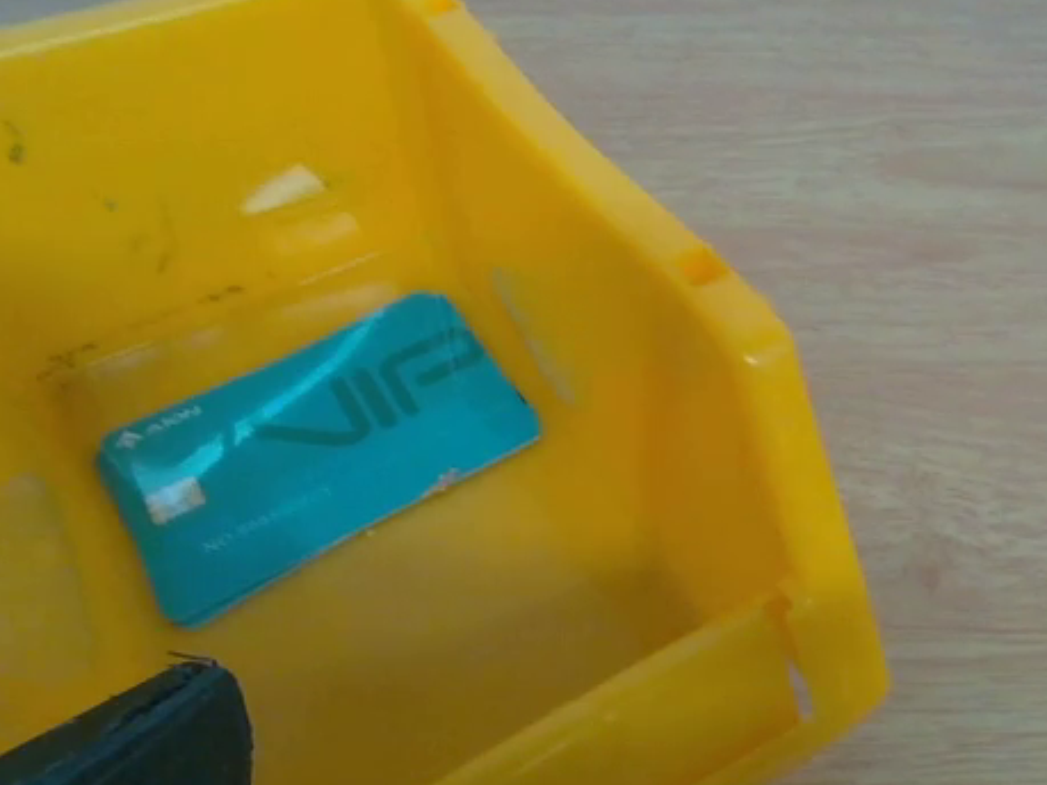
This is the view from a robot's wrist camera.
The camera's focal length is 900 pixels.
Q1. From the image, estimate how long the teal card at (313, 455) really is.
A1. 8.5 cm

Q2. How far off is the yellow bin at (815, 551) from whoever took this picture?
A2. 13.2 cm

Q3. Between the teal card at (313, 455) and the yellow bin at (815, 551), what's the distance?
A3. 12.1 cm

